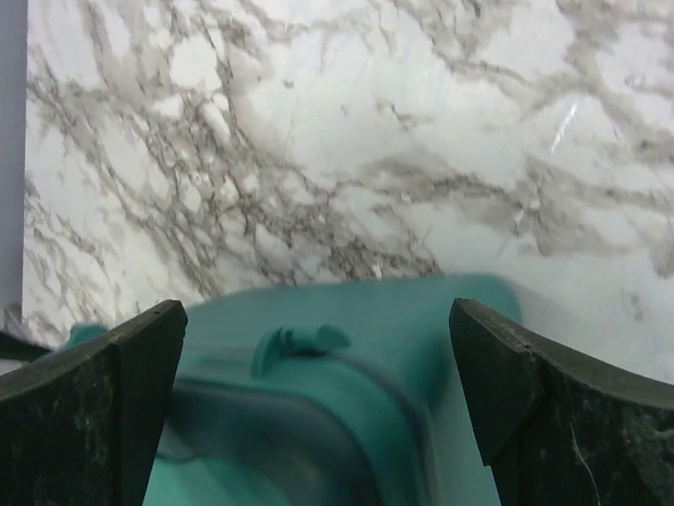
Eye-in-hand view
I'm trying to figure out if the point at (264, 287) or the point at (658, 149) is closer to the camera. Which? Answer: The point at (658, 149).
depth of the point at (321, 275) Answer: 11.5 in.
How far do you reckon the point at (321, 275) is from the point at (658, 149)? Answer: 7.4 in.
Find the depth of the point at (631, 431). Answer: 2.4 in.
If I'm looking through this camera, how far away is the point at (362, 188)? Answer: 10.2 in.
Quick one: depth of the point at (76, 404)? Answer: 3.3 in.
